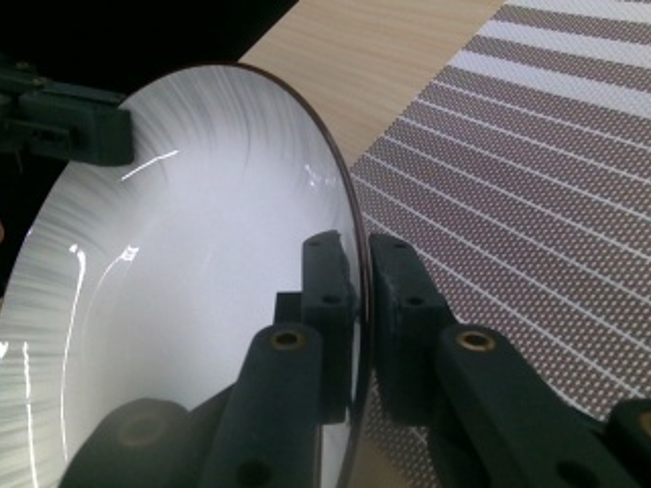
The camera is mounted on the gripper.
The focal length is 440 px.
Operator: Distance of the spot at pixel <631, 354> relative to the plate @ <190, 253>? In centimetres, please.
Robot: 15.6
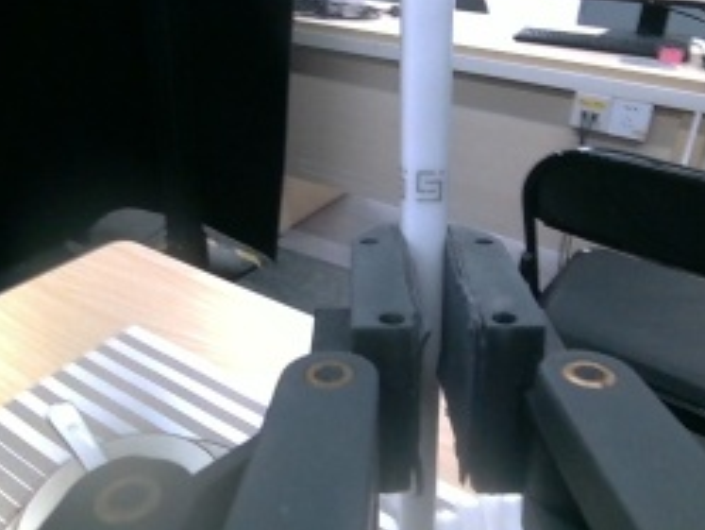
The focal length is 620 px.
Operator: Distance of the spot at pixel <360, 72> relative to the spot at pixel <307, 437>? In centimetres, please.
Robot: 175.3
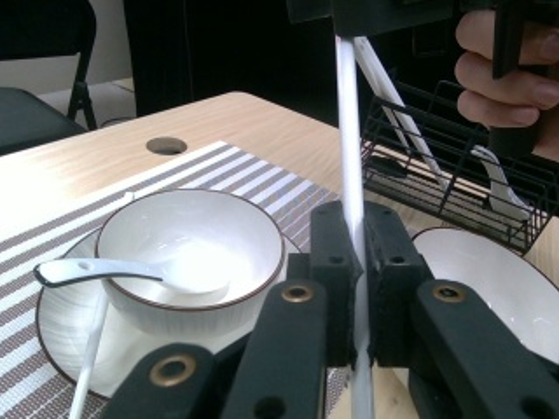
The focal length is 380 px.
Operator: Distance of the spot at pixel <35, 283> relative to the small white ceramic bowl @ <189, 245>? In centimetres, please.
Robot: 11.7
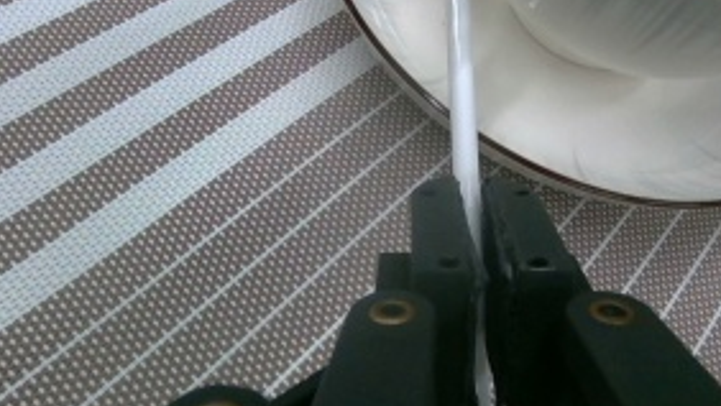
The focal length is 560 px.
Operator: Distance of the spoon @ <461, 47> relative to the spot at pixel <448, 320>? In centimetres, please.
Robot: 6.8
